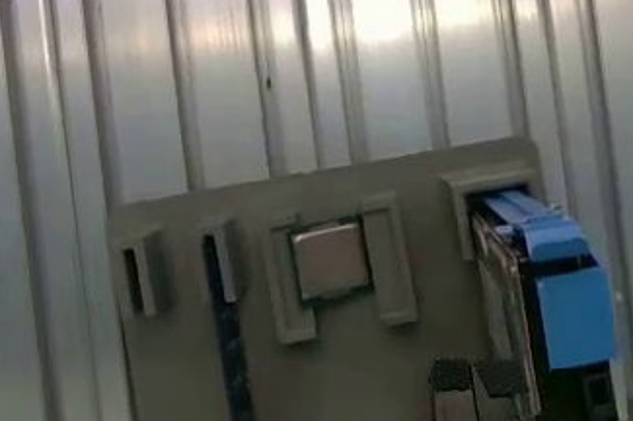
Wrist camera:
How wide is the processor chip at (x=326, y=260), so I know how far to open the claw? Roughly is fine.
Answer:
3 centimeters
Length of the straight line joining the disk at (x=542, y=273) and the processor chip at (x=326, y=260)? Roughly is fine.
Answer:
16 centimeters
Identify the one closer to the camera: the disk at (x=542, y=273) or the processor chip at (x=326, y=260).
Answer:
the disk
